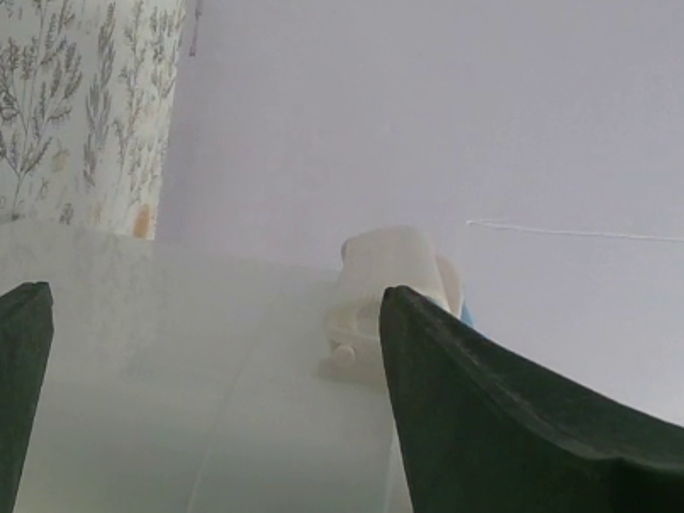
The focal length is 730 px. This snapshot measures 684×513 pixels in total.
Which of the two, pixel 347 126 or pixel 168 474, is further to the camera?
pixel 347 126

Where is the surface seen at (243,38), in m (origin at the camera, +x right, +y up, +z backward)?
(-0.075, 0.166, -0.540)

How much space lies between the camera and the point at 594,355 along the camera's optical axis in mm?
596

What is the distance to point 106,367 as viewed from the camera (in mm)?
213

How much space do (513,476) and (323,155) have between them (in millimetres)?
487

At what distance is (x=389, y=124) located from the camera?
551 mm

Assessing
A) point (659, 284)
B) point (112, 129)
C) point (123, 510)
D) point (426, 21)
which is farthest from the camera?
point (659, 284)

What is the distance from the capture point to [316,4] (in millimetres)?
527

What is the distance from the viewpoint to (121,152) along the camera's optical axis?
1.456 feet

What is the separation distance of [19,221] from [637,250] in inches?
17.23

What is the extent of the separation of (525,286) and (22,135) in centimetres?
39.9

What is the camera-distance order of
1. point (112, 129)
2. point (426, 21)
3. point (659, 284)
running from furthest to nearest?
point (659, 284), point (426, 21), point (112, 129)

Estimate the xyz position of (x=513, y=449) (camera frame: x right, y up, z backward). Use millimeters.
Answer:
(19, -22, -89)

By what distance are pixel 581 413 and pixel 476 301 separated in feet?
1.662

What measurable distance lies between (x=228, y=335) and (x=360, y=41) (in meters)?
0.342

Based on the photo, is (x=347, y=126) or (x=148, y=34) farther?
(x=347, y=126)

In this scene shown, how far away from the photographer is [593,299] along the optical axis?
581 mm

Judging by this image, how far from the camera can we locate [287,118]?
55.7 centimetres

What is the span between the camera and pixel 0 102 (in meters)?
0.279

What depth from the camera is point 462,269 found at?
0.582 meters

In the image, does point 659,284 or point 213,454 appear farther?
point 659,284

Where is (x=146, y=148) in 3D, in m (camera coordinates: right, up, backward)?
(-0.138, 0.076, -0.498)
